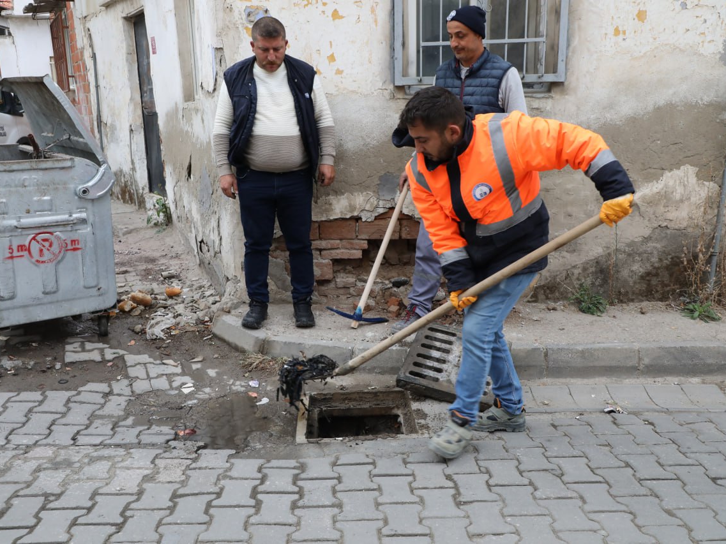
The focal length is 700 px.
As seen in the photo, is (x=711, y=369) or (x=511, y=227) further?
(x=711, y=369)

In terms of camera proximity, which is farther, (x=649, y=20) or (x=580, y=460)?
(x=649, y=20)

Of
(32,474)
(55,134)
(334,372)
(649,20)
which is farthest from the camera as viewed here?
(55,134)

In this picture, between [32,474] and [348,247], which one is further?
[348,247]

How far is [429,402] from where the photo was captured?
13.0 feet

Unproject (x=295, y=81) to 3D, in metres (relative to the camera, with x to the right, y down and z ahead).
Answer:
(-0.42, -1.19, 4.39)

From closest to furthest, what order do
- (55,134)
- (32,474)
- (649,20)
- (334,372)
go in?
(32,474)
(334,372)
(649,20)
(55,134)

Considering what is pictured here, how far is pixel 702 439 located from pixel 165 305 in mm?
3834

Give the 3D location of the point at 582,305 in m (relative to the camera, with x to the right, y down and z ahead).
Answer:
(1.54, 0.24, 4.95)

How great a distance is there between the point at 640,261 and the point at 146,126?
640cm

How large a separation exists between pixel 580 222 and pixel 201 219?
309 centimetres

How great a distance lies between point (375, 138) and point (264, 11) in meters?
1.10

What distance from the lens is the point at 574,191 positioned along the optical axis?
191 inches

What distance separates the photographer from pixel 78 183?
14.7 ft

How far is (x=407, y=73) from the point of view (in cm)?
475

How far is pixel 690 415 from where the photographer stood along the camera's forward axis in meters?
3.73

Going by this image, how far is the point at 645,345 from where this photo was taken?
4285 mm

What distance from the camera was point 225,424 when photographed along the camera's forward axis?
3.78 m

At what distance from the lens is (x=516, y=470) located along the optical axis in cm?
318

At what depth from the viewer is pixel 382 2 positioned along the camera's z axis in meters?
4.62

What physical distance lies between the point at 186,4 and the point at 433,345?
12.0ft

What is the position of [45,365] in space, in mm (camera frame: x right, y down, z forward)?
(-2018, 592, 4431)

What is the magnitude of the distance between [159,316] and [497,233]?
299cm
